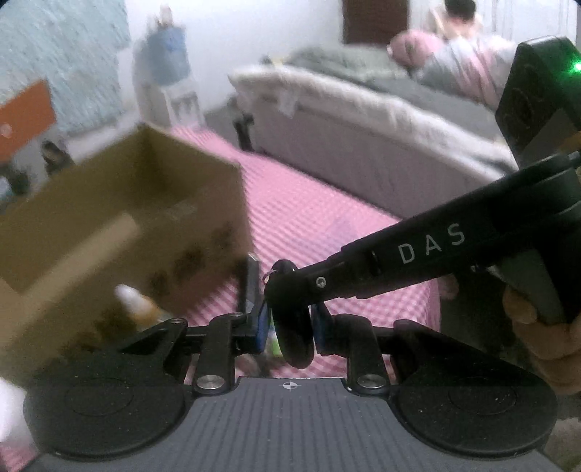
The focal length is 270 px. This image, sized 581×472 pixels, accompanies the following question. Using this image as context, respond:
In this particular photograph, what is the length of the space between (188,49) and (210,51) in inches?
7.18

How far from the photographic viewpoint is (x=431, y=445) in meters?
0.04

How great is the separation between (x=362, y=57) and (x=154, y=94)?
51.72 inches

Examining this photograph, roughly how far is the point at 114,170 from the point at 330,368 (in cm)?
33.7

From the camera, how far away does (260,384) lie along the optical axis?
6.3cm

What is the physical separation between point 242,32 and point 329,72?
1.62 m

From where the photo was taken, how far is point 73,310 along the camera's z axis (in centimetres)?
13.3

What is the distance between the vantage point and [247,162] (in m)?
0.40

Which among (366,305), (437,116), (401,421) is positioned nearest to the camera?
(401,421)

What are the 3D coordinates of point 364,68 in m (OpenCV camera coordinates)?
(0.210, -0.500, 0.661)

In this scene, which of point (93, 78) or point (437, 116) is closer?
point (437, 116)

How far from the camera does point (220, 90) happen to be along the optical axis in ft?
5.90

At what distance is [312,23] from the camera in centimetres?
200.5

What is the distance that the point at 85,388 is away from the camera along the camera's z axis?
0.04 metres

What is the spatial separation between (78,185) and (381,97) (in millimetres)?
540

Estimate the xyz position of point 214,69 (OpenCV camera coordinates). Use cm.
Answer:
(-56.8, -124.9, 165.4)

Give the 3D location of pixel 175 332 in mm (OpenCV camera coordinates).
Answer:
(-42, 33, 88)

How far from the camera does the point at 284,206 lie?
332mm

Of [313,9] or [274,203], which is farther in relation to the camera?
[313,9]

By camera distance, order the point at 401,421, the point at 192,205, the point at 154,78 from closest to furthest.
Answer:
the point at 401,421
the point at 192,205
the point at 154,78

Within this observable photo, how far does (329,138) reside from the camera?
61.1cm

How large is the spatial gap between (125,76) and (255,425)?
1.88 metres

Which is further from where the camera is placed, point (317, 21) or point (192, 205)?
point (317, 21)
